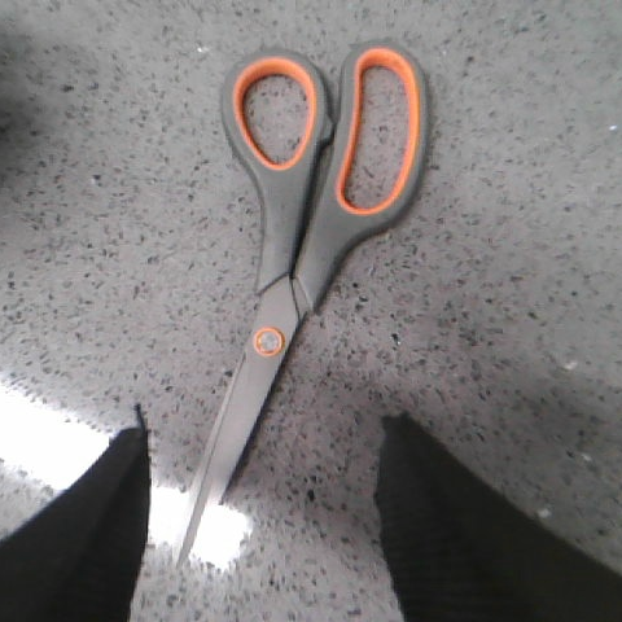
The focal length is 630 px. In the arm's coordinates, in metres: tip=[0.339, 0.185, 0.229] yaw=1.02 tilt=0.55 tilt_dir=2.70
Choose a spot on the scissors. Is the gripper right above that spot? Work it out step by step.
Scissors: pixel (309, 233)
Spot straight below the gripper: (292, 443)
Error right in the image ≈ 0.010 m
Error up in the image ≈ 0.074 m
Image right, in the arm's axes = (cos(yaw), sin(yaw)) = (cos(1.02), sin(1.02)) = (0.523, 0.852)
Image up, in the arm's axes = (-sin(yaw), cos(yaw)) = (-0.852, 0.523)
Move = error right × image right + error up × image up = 0.010 × (0.523, 0.852) + 0.074 × (-0.852, 0.523) = (-0.058, 0.047) m
Target = tip + move = (0.339, 0.185) + (-0.058, 0.047) = (0.281, 0.232) m
Distance to move = √((-0.058)² + 0.047²) = 0.075 m
Lined up (within 0.02 m)? 0.075 ≥ 0.02, so no
